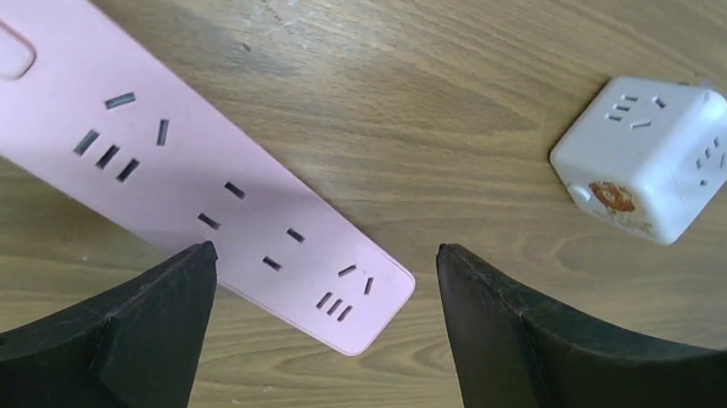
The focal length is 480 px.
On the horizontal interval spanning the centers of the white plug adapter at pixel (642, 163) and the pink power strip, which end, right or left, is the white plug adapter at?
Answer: right
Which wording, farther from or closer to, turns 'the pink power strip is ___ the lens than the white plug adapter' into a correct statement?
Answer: closer to
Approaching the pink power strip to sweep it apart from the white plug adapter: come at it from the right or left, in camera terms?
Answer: right
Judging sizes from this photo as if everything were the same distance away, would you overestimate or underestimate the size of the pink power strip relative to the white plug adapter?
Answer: overestimate
